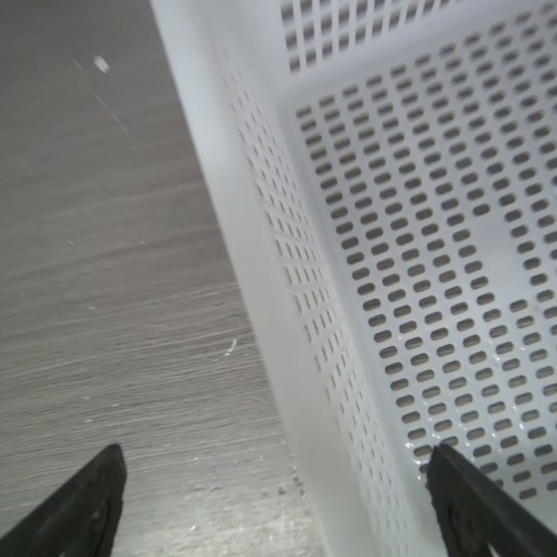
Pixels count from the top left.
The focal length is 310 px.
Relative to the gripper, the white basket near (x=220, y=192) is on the left.
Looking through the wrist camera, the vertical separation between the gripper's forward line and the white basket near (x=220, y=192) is 6.6 centimeters up.
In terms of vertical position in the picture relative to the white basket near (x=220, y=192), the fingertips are further down.
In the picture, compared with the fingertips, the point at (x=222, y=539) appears lower.
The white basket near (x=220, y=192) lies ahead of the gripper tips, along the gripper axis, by 4.1 centimeters.
